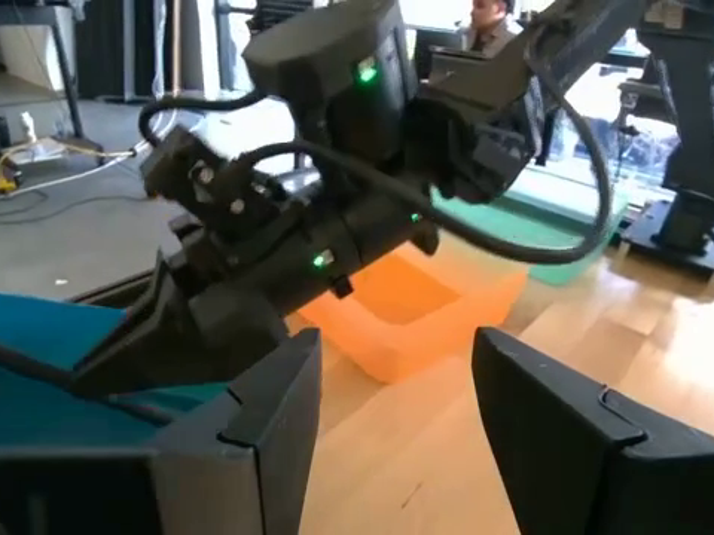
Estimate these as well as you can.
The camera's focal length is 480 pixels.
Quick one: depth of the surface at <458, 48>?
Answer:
approx. 84 in
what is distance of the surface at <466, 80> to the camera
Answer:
approx. 10 in
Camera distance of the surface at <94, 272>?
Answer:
approx. 84 in
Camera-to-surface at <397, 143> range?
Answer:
approx. 9 in
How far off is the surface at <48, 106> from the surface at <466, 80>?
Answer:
approx. 172 in
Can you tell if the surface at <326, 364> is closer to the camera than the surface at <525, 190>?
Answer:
yes
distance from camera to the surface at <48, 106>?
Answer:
approx. 145 in
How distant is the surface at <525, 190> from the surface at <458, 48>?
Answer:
approx. 65 in
